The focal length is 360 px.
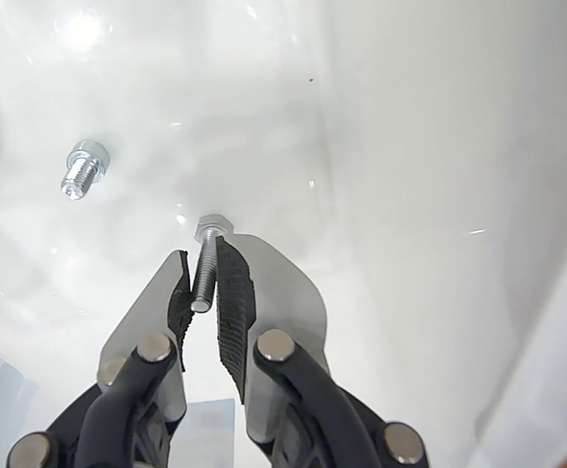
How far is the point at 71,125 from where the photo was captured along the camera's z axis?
0.109 meters

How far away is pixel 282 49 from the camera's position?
0.103m

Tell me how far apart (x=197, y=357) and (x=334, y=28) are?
181 mm

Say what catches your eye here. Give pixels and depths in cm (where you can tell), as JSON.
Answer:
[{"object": "short bolt", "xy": [81, 169], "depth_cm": 11.4}, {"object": "long silver bolt", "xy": [203, 271]}]

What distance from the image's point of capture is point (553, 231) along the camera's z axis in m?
0.154

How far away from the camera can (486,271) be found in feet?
0.563

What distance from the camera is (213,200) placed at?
13.4cm

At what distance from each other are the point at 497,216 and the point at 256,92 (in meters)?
0.107

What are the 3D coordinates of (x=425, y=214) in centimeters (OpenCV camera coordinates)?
(5.5, -0.7, 14.8)

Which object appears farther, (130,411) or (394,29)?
(394,29)

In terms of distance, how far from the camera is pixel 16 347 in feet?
0.615

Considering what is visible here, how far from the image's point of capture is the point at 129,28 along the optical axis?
0.309 ft

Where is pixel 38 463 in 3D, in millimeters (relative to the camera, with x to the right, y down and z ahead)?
(-46, 43, 58)

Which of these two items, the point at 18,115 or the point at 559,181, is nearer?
the point at 18,115

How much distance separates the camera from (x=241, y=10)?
95 millimetres

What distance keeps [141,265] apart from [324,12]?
0.118 meters

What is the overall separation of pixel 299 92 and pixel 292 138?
0.015 metres
